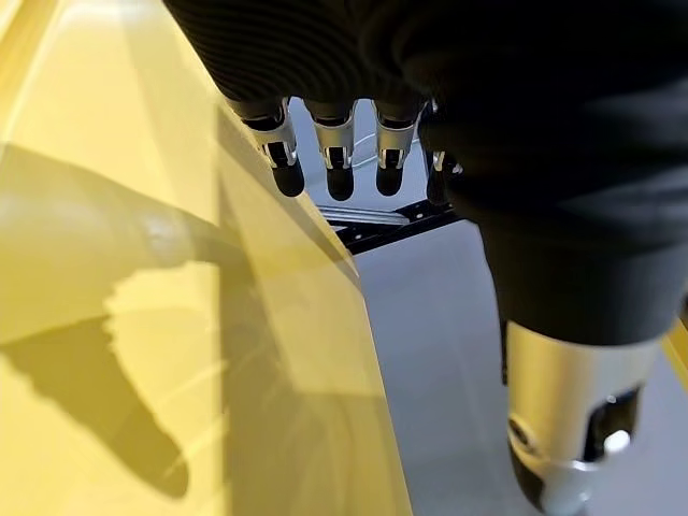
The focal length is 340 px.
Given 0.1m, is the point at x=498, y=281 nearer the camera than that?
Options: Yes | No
Yes

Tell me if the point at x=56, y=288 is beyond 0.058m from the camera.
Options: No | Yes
Yes

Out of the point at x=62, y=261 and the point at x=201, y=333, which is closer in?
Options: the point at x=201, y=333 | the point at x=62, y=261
the point at x=62, y=261

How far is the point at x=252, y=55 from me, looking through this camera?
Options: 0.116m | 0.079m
0.079m

